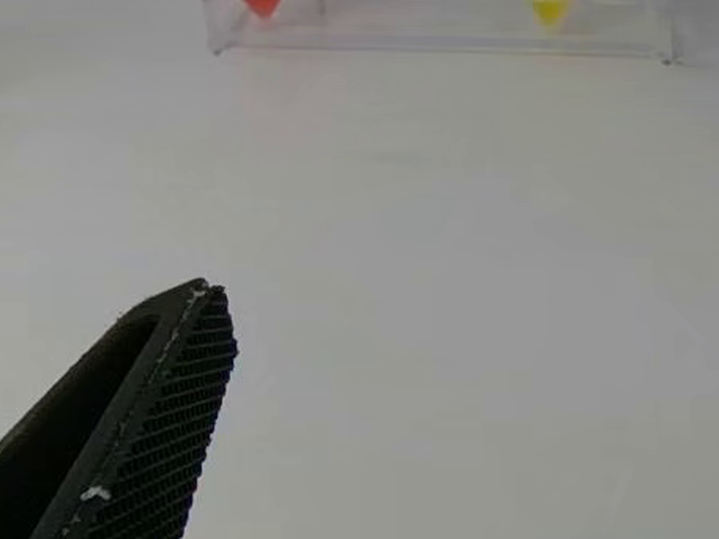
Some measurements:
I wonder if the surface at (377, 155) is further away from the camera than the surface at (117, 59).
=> no
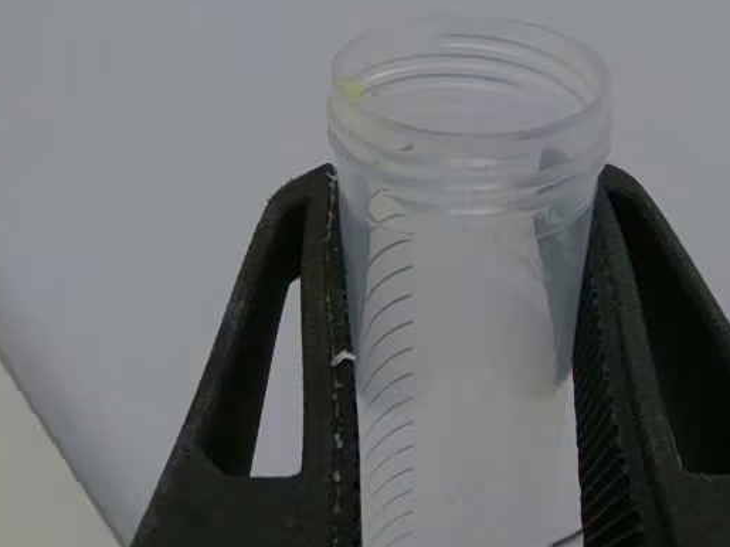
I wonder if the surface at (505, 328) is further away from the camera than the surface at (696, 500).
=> yes
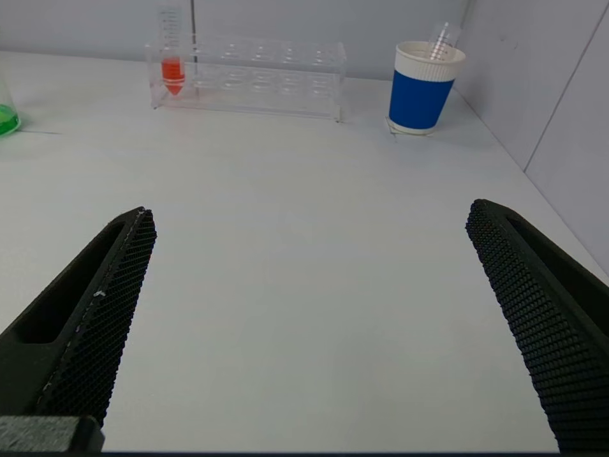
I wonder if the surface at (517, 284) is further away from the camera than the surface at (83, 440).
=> yes
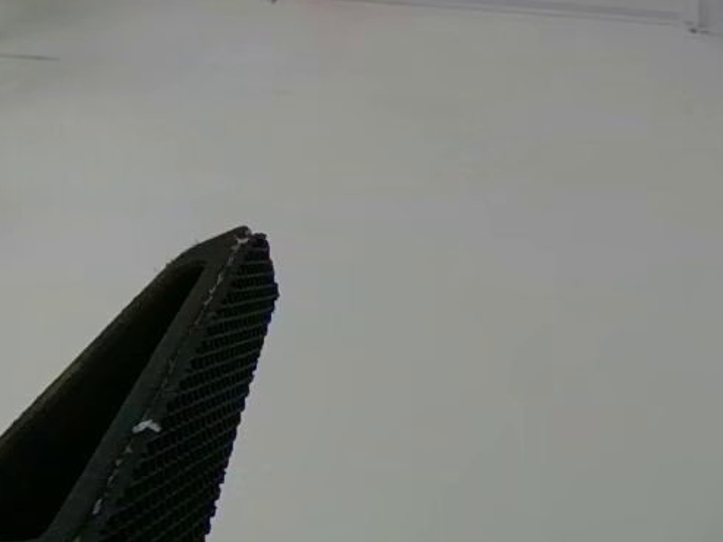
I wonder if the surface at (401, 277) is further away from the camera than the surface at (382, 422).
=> yes
